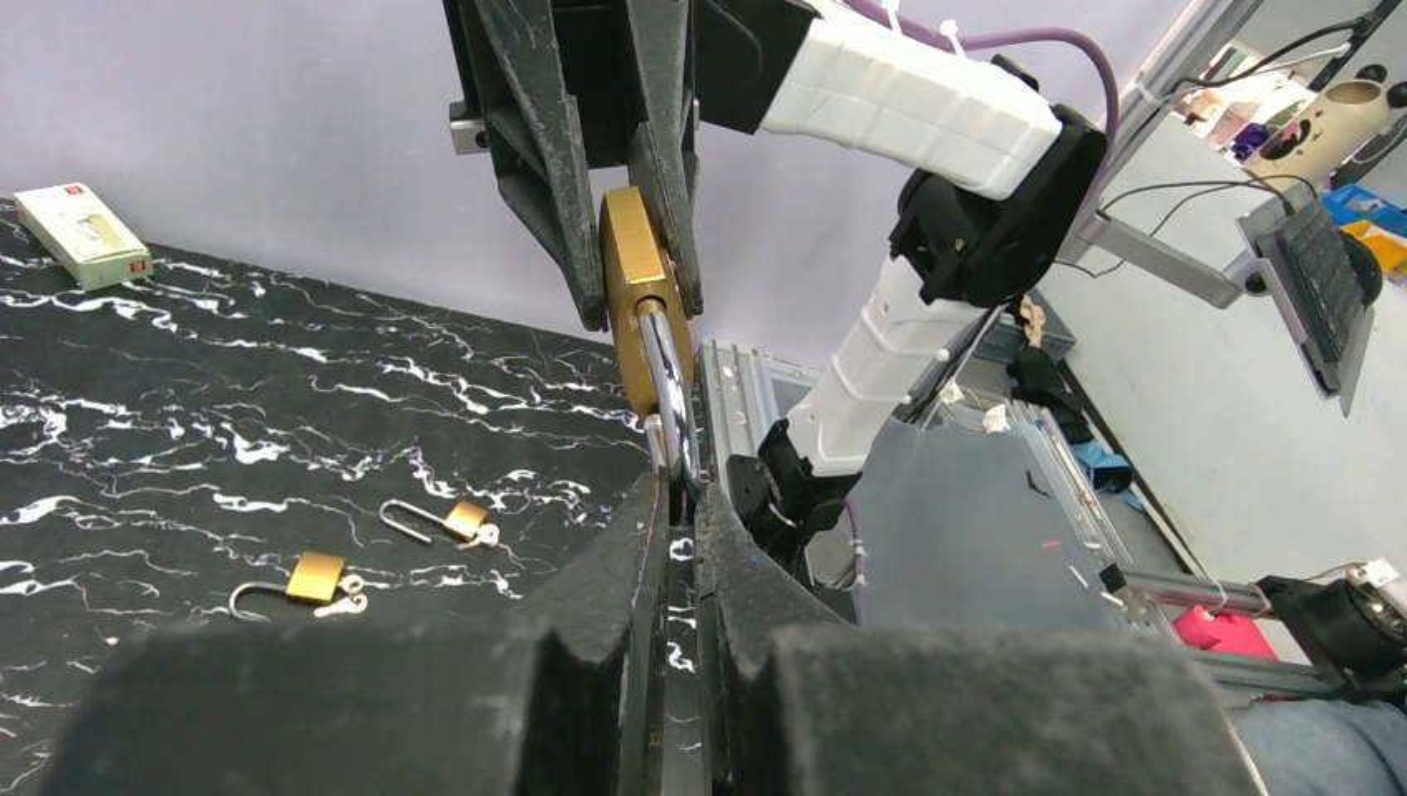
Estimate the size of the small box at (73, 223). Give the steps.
Physical size ≈ 11.4 cm
Endpoints: (42, 190), (127, 281)
Apparent size = √((127 - 42)² + (281 - 190)²) = 125 px
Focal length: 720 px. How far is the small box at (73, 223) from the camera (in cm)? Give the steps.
Depth = focal length × physical size / apparent size = 720 × 11.4 / 125 = 65.7 cm
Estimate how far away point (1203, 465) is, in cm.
231.1
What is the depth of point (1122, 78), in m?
0.712
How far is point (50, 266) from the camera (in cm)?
64.7
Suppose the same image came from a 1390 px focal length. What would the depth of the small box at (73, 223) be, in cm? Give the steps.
Depth = focal length × physical size / apparent size = 1390 × 11.4 / 125 = 126.8 cm
